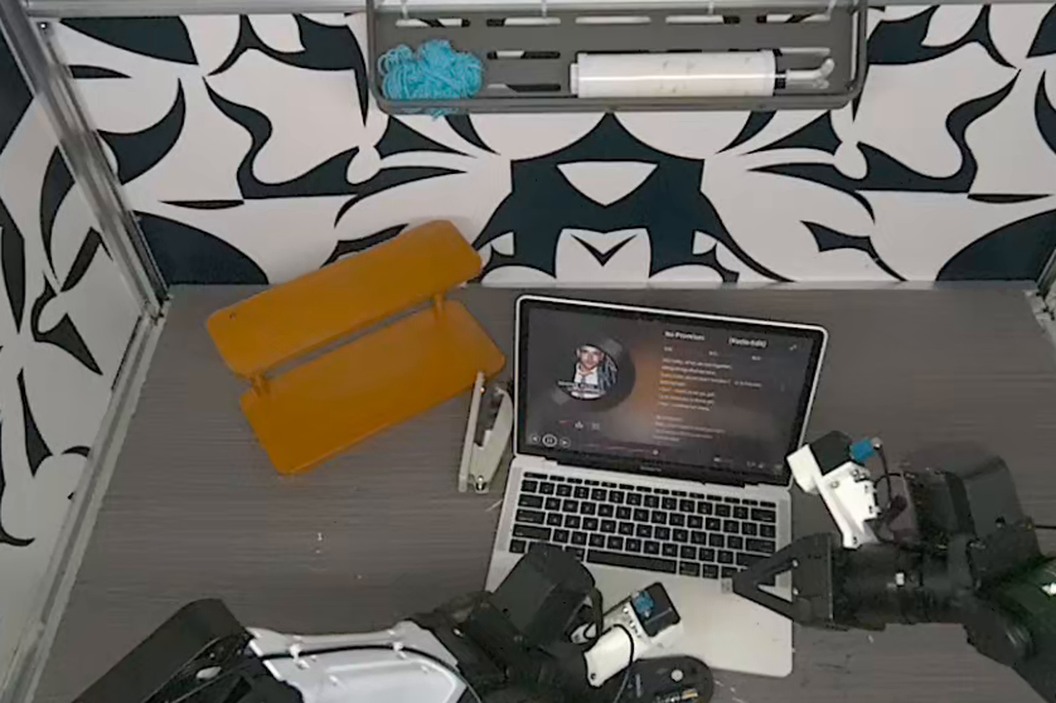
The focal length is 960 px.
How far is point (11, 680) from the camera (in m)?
0.949
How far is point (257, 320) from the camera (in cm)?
101.3
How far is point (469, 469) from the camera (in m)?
1.016
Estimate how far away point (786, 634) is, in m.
0.922
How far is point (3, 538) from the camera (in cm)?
95.5
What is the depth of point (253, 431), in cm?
107.3
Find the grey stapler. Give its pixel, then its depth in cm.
(490, 410), 107.6 cm
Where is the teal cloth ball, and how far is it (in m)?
(436, 76), 0.922 m
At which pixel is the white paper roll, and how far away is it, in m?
(727, 80), 0.915 m
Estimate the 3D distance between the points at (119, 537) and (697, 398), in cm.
62.0
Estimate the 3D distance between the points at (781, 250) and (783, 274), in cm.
4.6
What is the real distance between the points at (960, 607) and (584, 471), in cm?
48.8
